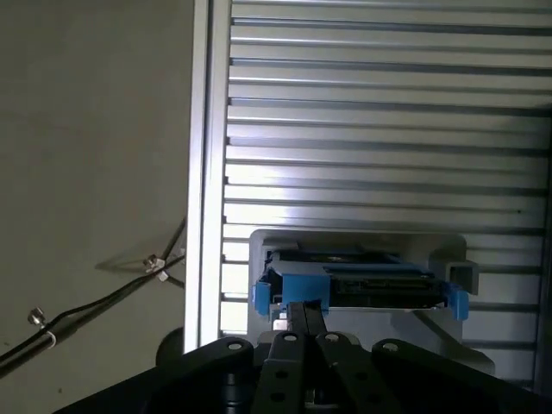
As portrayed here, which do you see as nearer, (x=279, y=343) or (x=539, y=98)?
(x=279, y=343)

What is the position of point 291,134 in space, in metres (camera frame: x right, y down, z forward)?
(0.017, -0.078, 0.344)

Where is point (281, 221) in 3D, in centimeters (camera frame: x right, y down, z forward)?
(0.6, 0.9, 34.6)

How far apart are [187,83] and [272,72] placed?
0.92m

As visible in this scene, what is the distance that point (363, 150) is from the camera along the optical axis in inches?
13.50

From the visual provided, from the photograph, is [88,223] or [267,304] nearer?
[267,304]

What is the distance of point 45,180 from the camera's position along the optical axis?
1.18 metres

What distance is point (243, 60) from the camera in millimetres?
347

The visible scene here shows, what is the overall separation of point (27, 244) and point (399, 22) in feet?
4.42

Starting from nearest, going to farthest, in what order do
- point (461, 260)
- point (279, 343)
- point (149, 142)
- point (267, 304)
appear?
point (279, 343)
point (267, 304)
point (461, 260)
point (149, 142)

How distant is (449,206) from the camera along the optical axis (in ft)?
1.13

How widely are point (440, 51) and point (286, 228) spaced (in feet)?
0.77

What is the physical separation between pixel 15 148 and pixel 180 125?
23.42 inches

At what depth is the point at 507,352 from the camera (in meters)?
0.34

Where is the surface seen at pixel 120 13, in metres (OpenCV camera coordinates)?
(-0.534, -0.683, 1.161)

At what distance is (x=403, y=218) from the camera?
0.34 meters

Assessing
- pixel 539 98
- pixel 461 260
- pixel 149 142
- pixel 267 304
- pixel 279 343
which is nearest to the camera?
pixel 279 343

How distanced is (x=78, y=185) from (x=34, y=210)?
0.598 ft

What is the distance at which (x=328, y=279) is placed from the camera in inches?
7.48

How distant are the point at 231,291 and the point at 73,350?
44.89 inches

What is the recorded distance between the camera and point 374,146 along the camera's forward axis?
0.34 metres

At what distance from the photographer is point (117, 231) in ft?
3.86

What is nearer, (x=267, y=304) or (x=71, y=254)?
(x=267, y=304)
